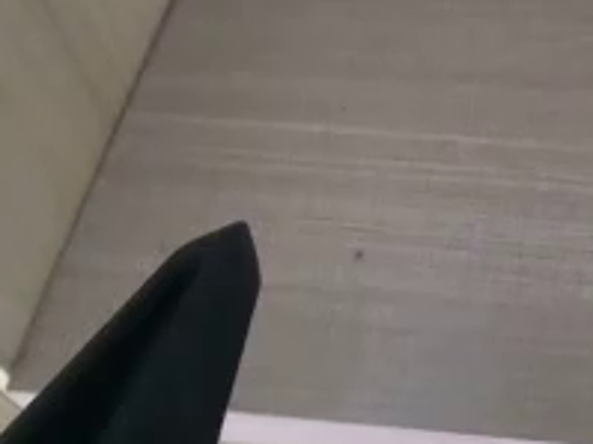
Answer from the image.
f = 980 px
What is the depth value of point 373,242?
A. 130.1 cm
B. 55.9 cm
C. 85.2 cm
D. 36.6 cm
D
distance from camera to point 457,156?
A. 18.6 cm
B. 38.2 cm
B
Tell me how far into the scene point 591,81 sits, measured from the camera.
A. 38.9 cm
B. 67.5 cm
A
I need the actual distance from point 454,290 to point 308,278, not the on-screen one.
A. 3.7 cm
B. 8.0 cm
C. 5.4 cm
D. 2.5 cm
C
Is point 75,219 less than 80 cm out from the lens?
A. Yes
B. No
A
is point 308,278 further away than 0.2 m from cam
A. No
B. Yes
B
